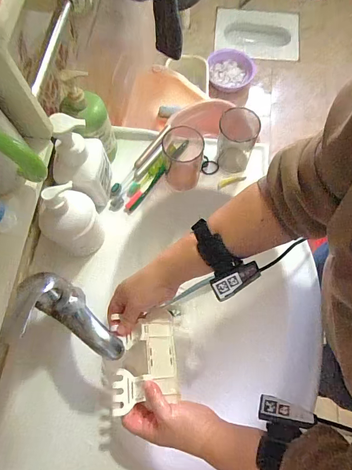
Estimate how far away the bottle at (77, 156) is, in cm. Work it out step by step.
Opposite edges: (54, 113), (100, 211)
Real size ≈ 16.4 cm
Apparent size = √((100 - 54)² + (211 - 113)²) = 108 px
Focal length ≈ 320 px
Depth = focal length × real size / apparent size = 320 × 16.4 / 108 = 48.6 cm
